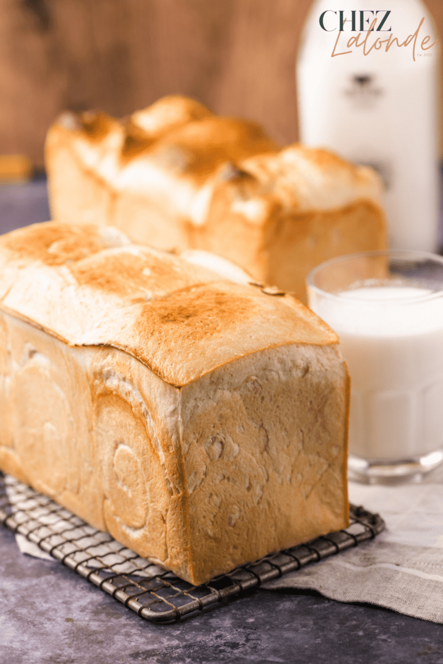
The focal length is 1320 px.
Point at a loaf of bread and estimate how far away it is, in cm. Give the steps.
Pixel: (213, 189)
Endpoints: (46, 152), (383, 229)
Size in pixels = √((383 - 46)² + (229 - 152)²) = 346 px
Real size ≈ 19.0 cm
Depth = focal length × real size / size in pixels = 1320 × 19.0 / 346 = 72.5 cm
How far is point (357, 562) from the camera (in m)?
0.55
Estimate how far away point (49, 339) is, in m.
0.58
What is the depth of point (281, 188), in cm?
69.7
